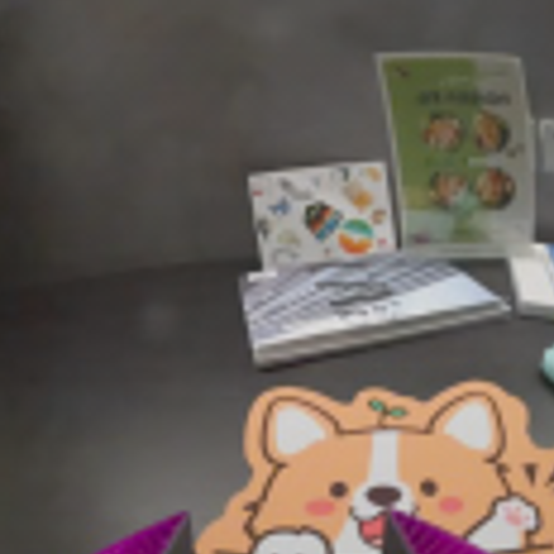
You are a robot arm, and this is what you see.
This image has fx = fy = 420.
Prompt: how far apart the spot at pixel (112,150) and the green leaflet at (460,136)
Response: ~568 millimeters

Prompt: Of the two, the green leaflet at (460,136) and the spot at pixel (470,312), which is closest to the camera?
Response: the spot at pixel (470,312)

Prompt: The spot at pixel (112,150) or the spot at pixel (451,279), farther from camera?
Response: the spot at pixel (112,150)

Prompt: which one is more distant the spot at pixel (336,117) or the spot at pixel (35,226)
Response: the spot at pixel (35,226)

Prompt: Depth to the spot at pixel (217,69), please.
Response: ~611 millimeters

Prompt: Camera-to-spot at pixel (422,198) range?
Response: ~571 millimeters

